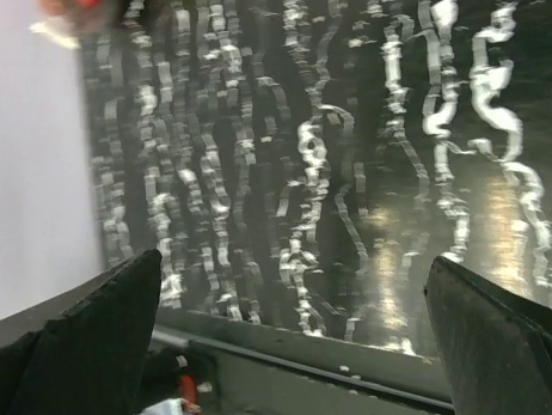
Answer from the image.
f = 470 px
**Question:** Let me know how far beyond pixel (476,303) pixel (284,48) sits along the viewing direction. Roughly is fine.
**Answer:** Around 13 inches

**Question:** Please verify whether the lens is less than 27 inches from pixel (455,78).
**Answer:** Yep

**Question:** From where this photo was taken, how far away is pixel (270,343)? Roughly is fine.
**Answer:** Around 20 inches

**Question:** I want to know how far pixel (185,367) is from the camera. Roughly is fine.
**Answer:** Around 25 inches

